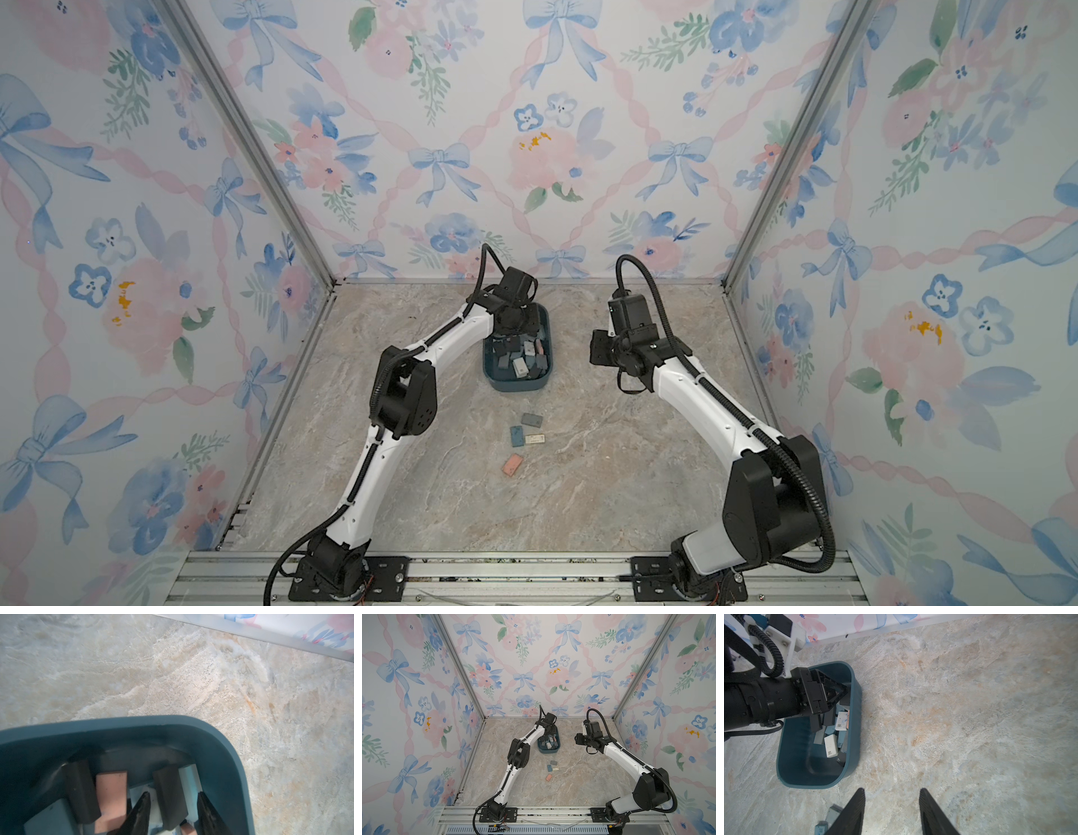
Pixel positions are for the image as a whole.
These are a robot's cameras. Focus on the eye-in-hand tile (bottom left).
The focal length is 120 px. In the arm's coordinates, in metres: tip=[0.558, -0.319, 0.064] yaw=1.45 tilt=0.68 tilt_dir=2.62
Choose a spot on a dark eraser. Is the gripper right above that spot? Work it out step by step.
Dark eraser: pixel (170, 809)
Spot straight below the gripper: (169, 789)
Offset right in the picture ≈ 0.001 m
Offset up in the picture ≈ -0.016 m
Picture right, in the arm's axes = (cos(yaw), sin(yaw)) = (cos(1.45), sin(1.45)) = (0.121, 0.993)
Picture up, in the arm's axes = (-sin(yaw), cos(yaw)) = (-0.993, 0.121)
Move = offset right × picture right + offset up × picture up = 0.001 × (0.121, 0.993) + (-0.016) × (-0.993, 0.121) = (0.016, -0.001) m
Goal = tip + move = (0.558, -0.319) + (0.016, -0.001) = (0.574, -0.320) m
Length of the move = √(0.016² + (-0.001)²) = 0.016 m
Lined up (within 0.02 m)? 0.016 < 0.02, so yes
